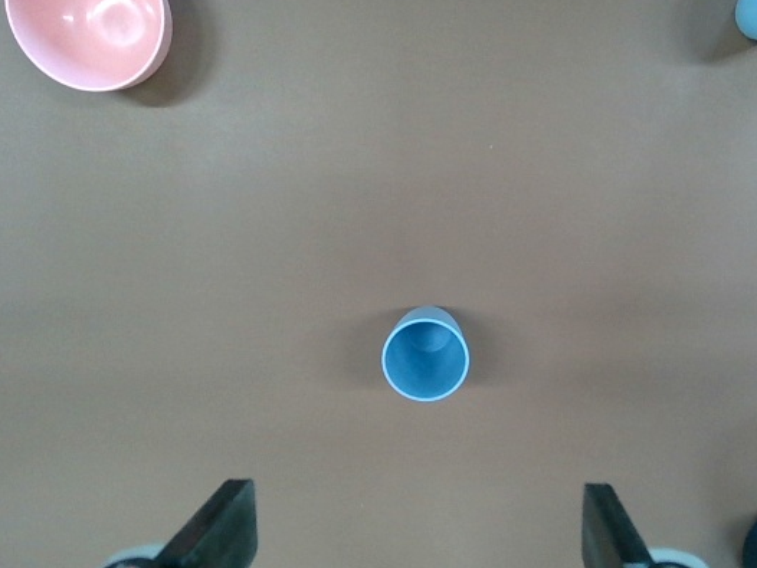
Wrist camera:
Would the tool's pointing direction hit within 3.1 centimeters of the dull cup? No.
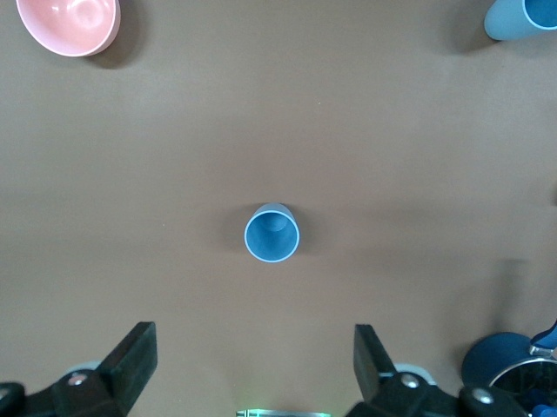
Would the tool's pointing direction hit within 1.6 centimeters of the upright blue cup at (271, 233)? No.
